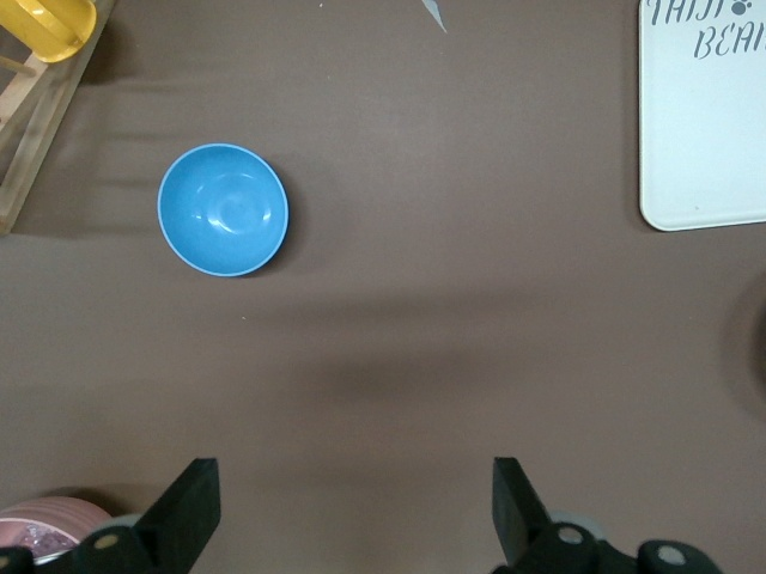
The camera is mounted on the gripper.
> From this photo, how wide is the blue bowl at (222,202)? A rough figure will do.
5 inches
